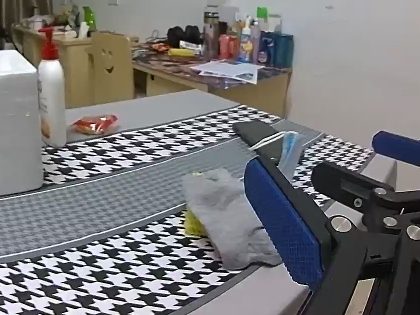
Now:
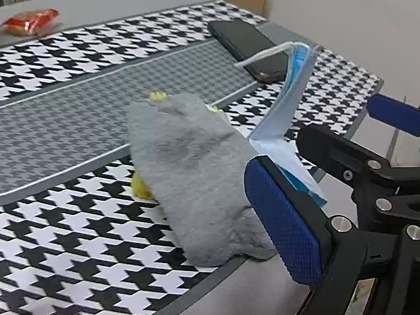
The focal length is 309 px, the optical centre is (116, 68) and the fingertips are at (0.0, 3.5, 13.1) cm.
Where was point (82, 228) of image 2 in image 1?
[154, 251]
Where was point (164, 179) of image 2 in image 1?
[206, 214]
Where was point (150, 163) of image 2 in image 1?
[197, 206]
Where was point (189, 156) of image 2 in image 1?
[221, 202]
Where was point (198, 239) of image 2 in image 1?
[228, 246]
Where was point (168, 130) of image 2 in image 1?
[208, 187]
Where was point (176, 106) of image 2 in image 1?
[212, 176]
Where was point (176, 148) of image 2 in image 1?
[213, 197]
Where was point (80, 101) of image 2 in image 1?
[143, 180]
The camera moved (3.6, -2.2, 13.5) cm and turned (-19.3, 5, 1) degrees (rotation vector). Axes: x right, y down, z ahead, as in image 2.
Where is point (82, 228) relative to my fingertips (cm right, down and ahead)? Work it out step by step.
In image 1: (154, 251)
Lens distortion: too large to triangulate
Depth by eye ≈ 18.4 cm
Right of the camera ≈ -2.2 cm
Down from the camera ≈ 10.5 cm
Offset = (right, down, depth) - fingertips = (-2.2, 10.5, 18.4) - (0.0, 3.5, 13.1) = (-2.2, 7.0, 5.3) cm
Is that point where the fingertips would close? no
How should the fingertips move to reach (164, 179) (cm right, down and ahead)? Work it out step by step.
In image 1: (206, 214)
Lens distortion: too large to triangulate
Depth by eye ≈ 17.0 cm
Right of the camera ≈ 2.8 cm
Down from the camera ≈ 6.5 cm
Offset = (right, down, depth) - fingertips = (2.8, 6.5, 17.0) - (0.0, 3.5, 13.1) = (2.8, 3.0, 3.9) cm
Is that point where the fingertips would close? no
